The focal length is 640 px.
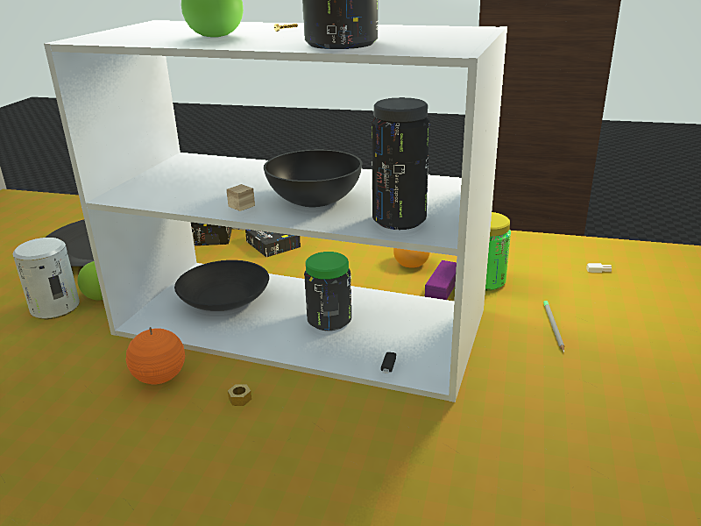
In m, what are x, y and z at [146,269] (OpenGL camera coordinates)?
(-0.319, -0.010, -1.003)

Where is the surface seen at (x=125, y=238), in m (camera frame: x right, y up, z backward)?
(-0.332, 0.036, -0.945)

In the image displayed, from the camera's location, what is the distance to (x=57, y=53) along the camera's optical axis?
0.776m

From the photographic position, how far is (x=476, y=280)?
844 mm

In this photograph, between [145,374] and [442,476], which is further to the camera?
[145,374]

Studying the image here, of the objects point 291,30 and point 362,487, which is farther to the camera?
point 291,30

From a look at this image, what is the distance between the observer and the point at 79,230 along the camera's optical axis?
127.6 cm

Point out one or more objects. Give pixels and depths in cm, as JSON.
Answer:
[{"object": "jar", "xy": [328, 290], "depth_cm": 89.7}, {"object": "nut", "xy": [239, 394], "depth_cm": 80.1}, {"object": "plug", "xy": [598, 267], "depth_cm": 108.5}]

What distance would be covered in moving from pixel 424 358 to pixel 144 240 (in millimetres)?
465

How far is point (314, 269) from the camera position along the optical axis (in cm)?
89.1

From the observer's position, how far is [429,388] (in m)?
0.811

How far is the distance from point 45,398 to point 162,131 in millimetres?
428

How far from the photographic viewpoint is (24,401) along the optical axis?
82.0 cm

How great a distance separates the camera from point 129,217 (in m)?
0.946

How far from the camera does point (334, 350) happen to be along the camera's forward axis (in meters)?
0.891

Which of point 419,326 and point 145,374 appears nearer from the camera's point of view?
point 145,374

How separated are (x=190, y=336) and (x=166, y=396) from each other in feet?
0.414

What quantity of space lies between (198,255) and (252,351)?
1.167 ft
